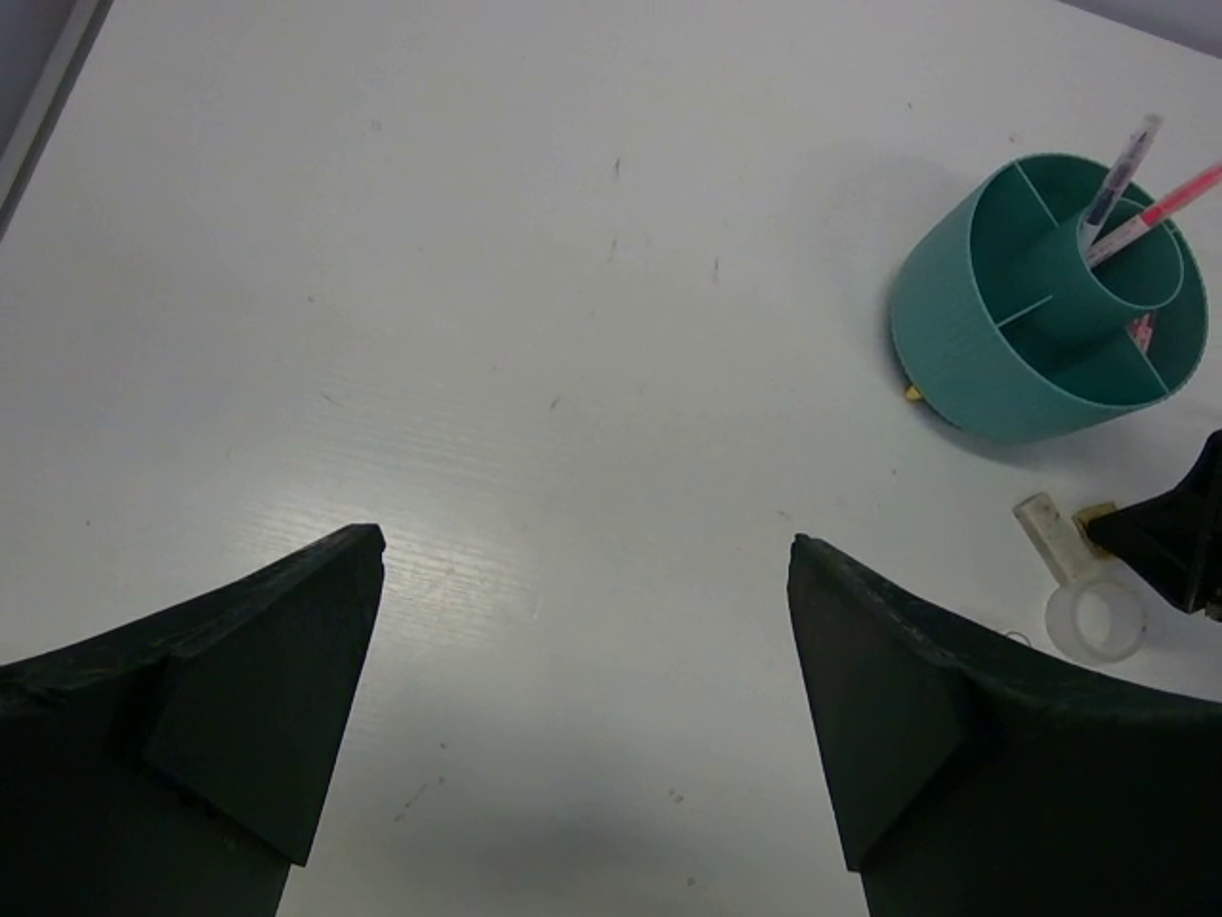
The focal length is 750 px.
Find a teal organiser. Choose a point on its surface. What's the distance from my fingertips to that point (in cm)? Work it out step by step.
Where the fingertips would meet: pixel (580, 549), depth: about 14.9 cm
Teal organiser: pixel (1016, 381), depth: about 37.9 cm
Ahead = object depth - fingertip depth = 37.9 - 14.9 = 23.0 cm
Right of the fingertips: about 21.2 cm
Down from the fingertips: about -5.9 cm
Straight-line distance = sqrt(ahead^2 + right^2 + down^2) = sqrt(23.0^2 + 21.2^2 + (-5.9)^2) = 31.8 cm
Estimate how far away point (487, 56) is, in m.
0.454
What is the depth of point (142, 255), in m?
0.383
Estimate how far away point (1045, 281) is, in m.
0.382
